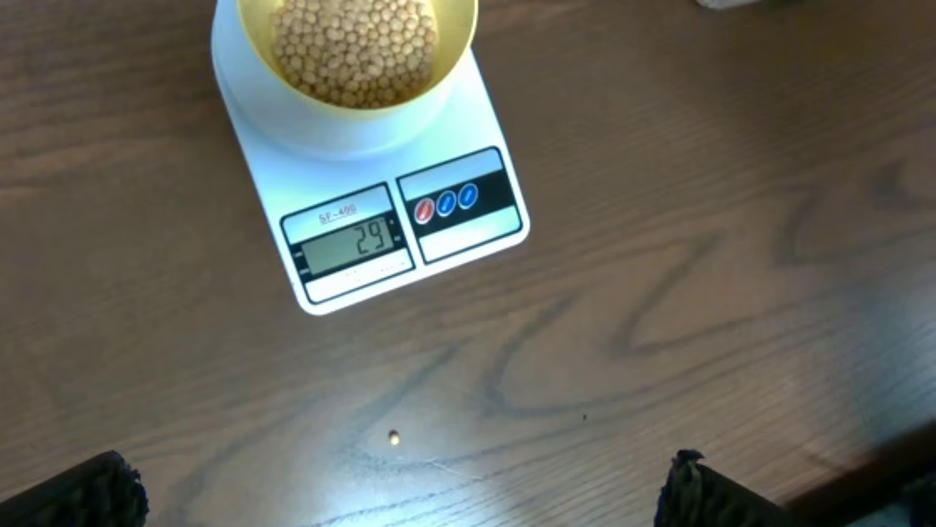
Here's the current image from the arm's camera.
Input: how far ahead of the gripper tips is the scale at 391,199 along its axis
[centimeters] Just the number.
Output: 25.2
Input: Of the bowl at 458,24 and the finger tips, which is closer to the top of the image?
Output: the bowl at 458,24
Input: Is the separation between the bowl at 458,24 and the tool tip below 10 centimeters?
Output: no
